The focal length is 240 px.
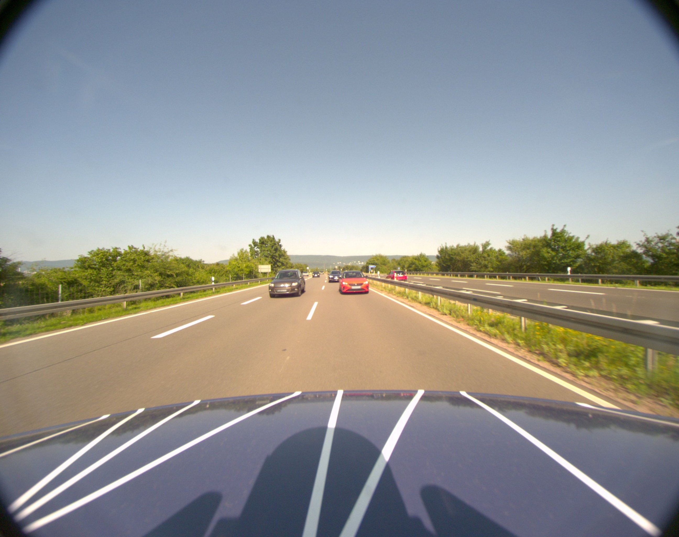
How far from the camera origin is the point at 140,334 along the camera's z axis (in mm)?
6996

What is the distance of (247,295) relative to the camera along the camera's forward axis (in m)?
17.6

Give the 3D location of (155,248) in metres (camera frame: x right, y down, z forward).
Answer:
(-11.97, -1.43, 15.37)

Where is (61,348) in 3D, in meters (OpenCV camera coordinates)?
(-6.94, 1.91, 5.92)

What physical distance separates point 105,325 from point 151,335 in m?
3.58

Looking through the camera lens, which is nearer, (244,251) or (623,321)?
(623,321)

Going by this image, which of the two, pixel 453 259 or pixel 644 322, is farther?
pixel 453 259

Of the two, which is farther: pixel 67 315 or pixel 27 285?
pixel 27 285

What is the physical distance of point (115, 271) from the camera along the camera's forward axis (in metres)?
14.2

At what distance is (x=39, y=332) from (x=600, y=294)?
24.1 metres

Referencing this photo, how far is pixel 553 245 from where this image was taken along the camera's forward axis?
78.2ft

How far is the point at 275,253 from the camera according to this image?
49304 millimetres

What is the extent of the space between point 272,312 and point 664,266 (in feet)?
85.3

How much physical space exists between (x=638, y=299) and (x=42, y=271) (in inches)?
1075

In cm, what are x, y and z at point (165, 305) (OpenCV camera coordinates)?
(-941, 183, 1279)

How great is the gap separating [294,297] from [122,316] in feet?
26.5

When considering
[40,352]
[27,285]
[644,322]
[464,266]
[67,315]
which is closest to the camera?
[40,352]

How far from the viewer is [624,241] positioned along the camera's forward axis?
778 inches

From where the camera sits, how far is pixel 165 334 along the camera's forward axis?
22.6 feet

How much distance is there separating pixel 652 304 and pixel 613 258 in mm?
12753

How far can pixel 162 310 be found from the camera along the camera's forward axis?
1179cm

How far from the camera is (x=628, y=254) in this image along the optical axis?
18.5 m

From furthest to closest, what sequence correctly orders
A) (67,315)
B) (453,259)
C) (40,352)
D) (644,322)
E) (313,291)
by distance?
(453,259) → (313,291) → (67,315) → (644,322) → (40,352)
